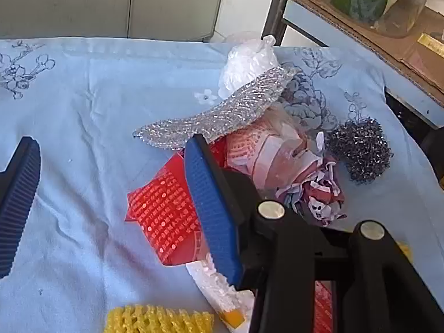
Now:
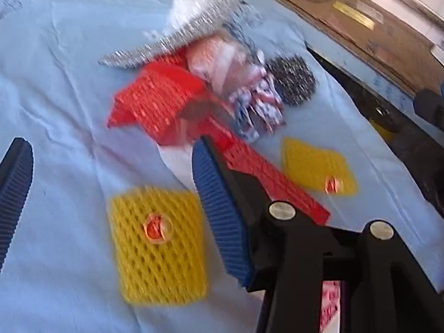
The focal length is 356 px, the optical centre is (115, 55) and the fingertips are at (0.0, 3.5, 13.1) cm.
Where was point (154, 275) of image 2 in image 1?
out of view
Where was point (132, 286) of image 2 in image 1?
out of view
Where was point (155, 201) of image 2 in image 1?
[153, 325]
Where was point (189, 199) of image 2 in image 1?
[196, 325]
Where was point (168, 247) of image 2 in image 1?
out of view
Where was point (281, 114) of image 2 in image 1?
[339, 208]
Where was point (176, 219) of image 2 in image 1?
out of view
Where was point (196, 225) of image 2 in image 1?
out of view
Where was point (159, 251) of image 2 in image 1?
out of view
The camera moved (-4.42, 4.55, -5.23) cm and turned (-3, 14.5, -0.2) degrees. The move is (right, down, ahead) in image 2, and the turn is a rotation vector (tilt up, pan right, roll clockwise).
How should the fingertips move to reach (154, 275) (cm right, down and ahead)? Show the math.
Match in image 1: out of view, so can't triangulate
Estimated depth ≈ 16.8 cm
Right of the camera ≈ 2.1 cm
Down from the camera ≈ 12.1 cm
Offset = (right, down, depth) - fingertips = (2.1, 12.1, 16.8) - (0.0, 3.5, 13.1) = (2.1, 8.6, 3.7) cm
Would closing now pinch that exact spot? no
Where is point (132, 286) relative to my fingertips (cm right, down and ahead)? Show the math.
Match in image 1: out of view, so can't triangulate
Estimated depth ≈ 16.5 cm
Right of the camera ≈ 0.9 cm
Down from the camera ≈ 12.7 cm
Offset = (right, down, depth) - fingertips = (0.9, 12.7, 16.5) - (0.0, 3.5, 13.1) = (0.9, 9.2, 3.4) cm
Would closing now pinch that exact spot? no
